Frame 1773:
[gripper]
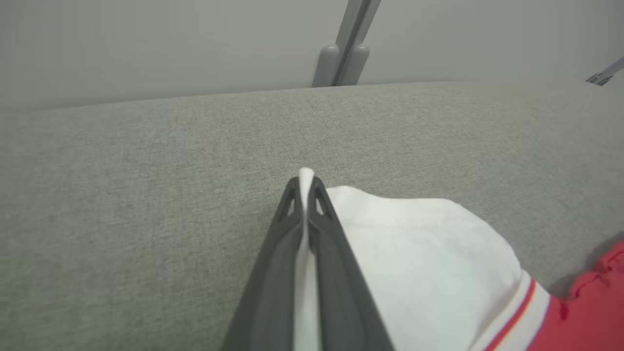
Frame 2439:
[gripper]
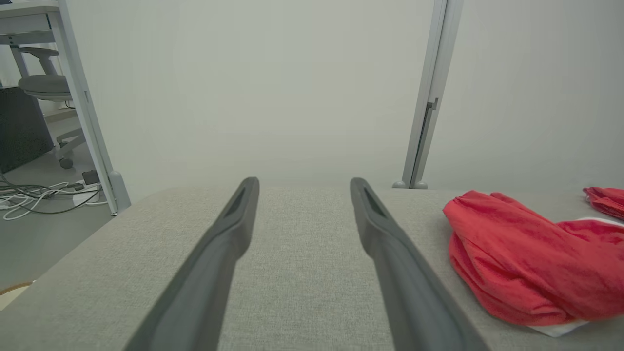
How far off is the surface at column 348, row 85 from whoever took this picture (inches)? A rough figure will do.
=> The surface at column 348, row 85 sits about 26 inches away.
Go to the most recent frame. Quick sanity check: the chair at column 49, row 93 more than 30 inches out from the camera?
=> Yes
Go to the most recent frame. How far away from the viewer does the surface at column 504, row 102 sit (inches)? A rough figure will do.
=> The surface at column 504, row 102 sits about 26 inches away.
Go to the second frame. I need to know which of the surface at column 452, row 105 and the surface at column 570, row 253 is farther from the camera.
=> The surface at column 452, row 105 is farther.
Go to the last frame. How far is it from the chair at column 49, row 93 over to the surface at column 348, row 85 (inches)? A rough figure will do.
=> The distance is about 66 inches.
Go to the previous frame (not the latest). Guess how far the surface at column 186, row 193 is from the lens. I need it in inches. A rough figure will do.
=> Around 5 inches.
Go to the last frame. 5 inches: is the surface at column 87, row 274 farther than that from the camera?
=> Yes
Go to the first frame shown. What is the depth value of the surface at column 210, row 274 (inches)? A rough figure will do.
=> I'd say 4 inches.
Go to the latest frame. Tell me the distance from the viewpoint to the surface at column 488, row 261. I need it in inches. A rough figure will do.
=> The surface at column 488, row 261 sits about 9 inches away.
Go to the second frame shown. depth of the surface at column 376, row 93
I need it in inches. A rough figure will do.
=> That's 26 inches.
